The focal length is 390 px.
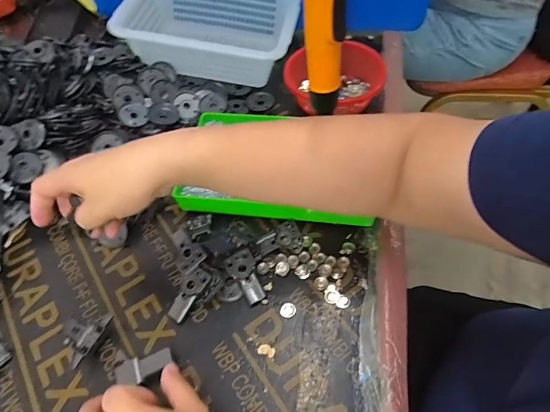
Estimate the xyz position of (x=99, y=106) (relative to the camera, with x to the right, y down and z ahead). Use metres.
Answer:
(-0.247, -0.141, 0.550)

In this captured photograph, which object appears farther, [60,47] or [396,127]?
[60,47]

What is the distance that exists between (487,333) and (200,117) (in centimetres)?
43.6

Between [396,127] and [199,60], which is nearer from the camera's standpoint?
[396,127]

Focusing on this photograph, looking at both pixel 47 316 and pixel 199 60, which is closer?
pixel 47 316

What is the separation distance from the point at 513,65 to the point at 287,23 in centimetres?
65.6

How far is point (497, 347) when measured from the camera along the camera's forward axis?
1.063ft

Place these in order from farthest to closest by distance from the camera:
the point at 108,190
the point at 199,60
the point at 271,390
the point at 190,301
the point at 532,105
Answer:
the point at 532,105 → the point at 199,60 → the point at 190,301 → the point at 271,390 → the point at 108,190

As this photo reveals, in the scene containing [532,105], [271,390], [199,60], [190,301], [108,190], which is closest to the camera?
[108,190]

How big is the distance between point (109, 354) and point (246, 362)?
0.145 meters

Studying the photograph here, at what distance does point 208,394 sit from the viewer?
1.244 feet

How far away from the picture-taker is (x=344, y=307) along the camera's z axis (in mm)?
418

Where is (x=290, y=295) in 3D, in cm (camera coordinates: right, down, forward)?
(1.7, 9.9, 43.0)

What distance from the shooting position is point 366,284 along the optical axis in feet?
1.416

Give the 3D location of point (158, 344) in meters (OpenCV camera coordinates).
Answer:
(-0.122, 0.146, 0.410)

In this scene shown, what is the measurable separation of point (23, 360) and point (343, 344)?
338 mm

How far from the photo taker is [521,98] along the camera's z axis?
1.021m

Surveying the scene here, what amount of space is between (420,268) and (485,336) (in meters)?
0.234

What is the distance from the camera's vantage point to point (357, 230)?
0.465 metres

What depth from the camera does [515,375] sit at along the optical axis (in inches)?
10.71

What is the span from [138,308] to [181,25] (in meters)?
0.508

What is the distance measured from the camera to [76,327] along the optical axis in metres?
0.417

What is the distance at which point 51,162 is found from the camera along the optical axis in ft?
1.672
